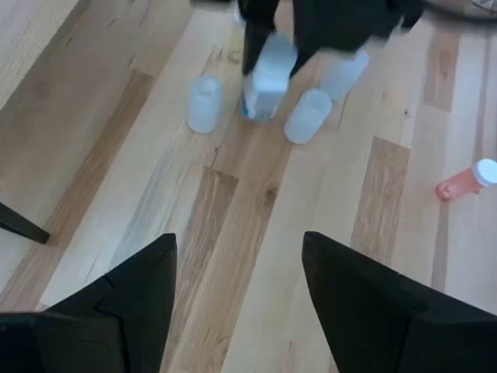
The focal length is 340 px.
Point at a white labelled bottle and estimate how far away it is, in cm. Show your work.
Position in the image: (313, 109)
Opposite edges: (291, 141), (324, 92)
Size in the image = √((324 - 291)² + (141 - 92)²) = 59 px
Physical size ≈ 6.3 cm
Distance = focal length × physical size / size in the image = 340 × 6.3 / 59 = 36.3 cm
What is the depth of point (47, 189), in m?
0.337
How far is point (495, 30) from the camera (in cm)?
48.3
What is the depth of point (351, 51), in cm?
22.5
